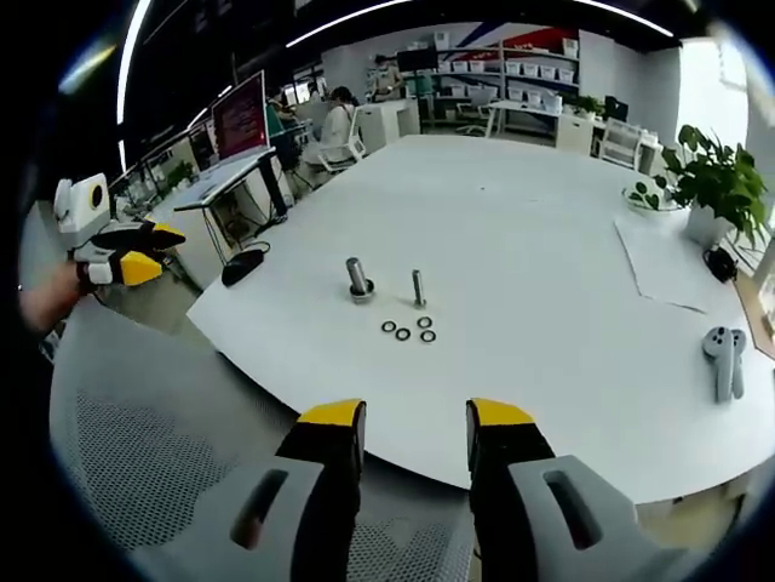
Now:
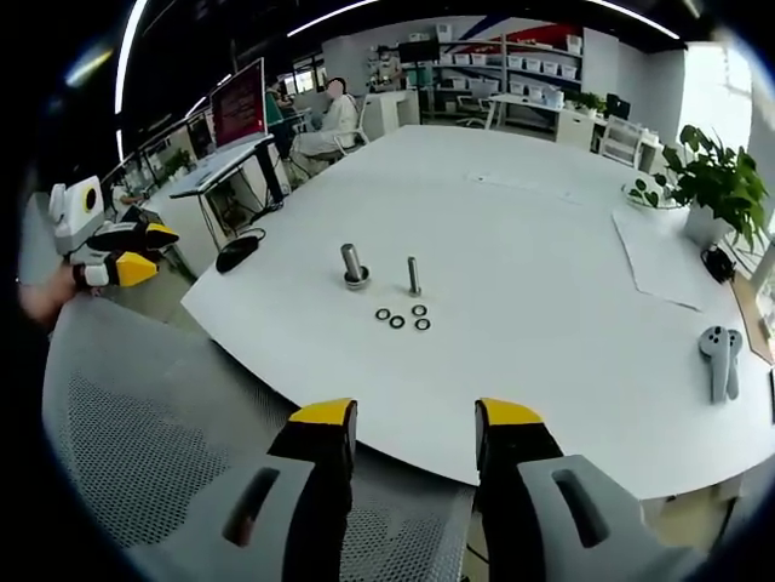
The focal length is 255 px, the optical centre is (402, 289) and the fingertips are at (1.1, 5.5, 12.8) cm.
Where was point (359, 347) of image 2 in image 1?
[365, 359]
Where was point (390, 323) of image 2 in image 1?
[396, 335]
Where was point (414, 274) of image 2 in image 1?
[419, 287]
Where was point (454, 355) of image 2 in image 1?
[459, 366]
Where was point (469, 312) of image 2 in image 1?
[473, 323]
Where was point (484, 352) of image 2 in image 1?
[488, 362]
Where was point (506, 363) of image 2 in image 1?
[509, 372]
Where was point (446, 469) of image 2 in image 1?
[451, 478]
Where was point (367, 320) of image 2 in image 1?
[373, 333]
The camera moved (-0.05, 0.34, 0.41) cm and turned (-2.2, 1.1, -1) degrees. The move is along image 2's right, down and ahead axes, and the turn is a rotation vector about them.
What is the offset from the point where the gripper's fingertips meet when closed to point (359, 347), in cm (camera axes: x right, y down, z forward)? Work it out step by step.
Same point in image 1: (365, 359)
Lens distortion: small
Without the rotation = (365, 359) rotated by (2.2, -1.1, 1) degrees = (359, 348)
Disparity in y = 348 - 347 = 1 px, too small to triangulate
Estimated depth ≈ 29.8 cm
Right of the camera ≈ -5.3 cm
Down from the camera ≈ 6.9 cm
Offset = (right, down, depth) - fingertips = (-5.3, 6.9, 29.8) - (1.1, 5.5, 12.8) = (-6.4, 1.4, 17.0) cm
Would the fingertips close on that exact spot? no
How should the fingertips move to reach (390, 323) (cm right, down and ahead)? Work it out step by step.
Same point in image 1: (396, 335)
Lens distortion: small
Without the rotation = (396, 335) rotated by (2.2, -1.1, 1) degrees = (390, 325)
Disparity in y = 325 - 323 = 2 px, too small to triangulate
Estimated depth ≈ 31.6 cm
Right of the camera = (x - centre x) * depth / focal length = (390 - 402) * 31.6 / 255 = -1.5 cm
Down from the camera = (y - centre y) * depth / focal length = (323 - 289) * 31.6 / 255 = 4.2 cm
Offset = (right, down, depth) - fingertips = (-1.5, 4.2, 31.6) - (1.1, 5.5, 12.8) = (-2.6, -1.3, 18.8) cm
Would the fingertips close on that exact spot? no
